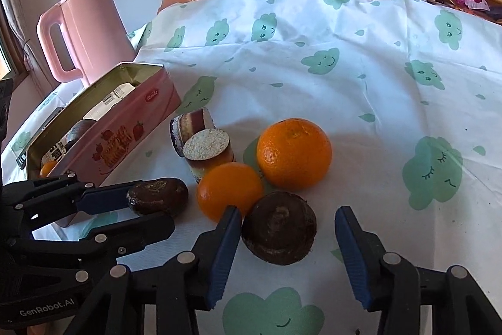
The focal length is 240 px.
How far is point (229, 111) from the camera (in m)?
0.218
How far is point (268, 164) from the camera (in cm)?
13.9
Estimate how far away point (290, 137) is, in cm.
13.9
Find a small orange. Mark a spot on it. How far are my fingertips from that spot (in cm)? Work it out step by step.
Where the fingertips would meet: at (288, 216), depth ≈ 12.9 cm
Small orange: at (229, 190), depth ≈ 12.5 cm
Ahead = object depth - fingertip depth = 12.5 - 12.9 = -0.4 cm
Right of the fingertips ≈ -3.2 cm
Down from the fingertips ≈ -1.5 cm
Total distance = √(ahead² + right² + down²) = √((-0.4)² + (-3.2)² + (-1.5)²) = 3.6 cm
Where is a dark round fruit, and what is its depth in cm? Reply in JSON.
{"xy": [280, 227], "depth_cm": 11.1}
